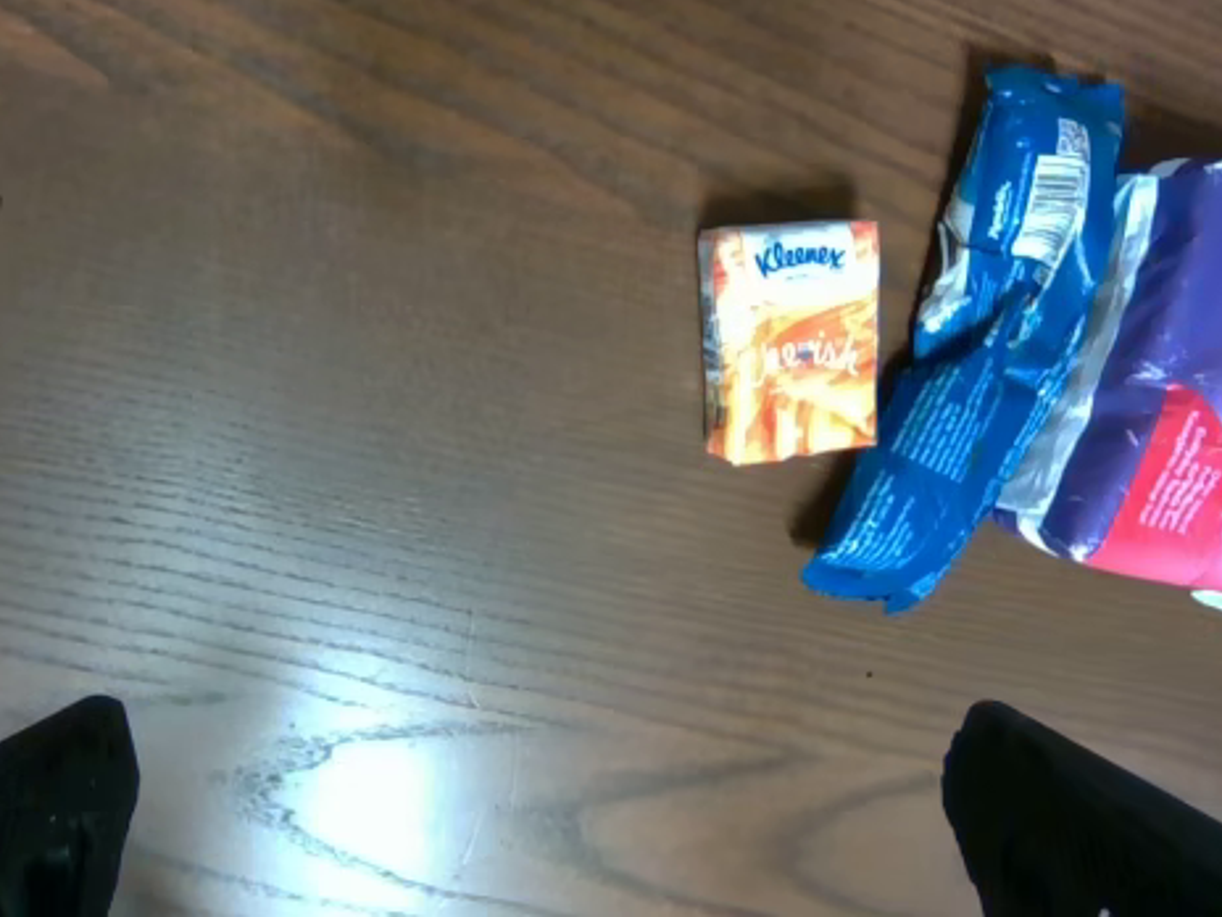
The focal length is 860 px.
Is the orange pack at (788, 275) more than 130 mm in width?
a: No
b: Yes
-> a
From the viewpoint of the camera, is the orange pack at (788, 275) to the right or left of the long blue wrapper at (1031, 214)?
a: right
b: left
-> b
